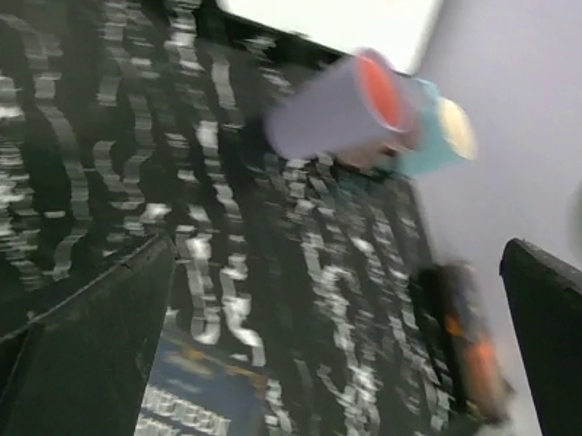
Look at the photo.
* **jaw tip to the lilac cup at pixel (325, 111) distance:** 40.3 cm
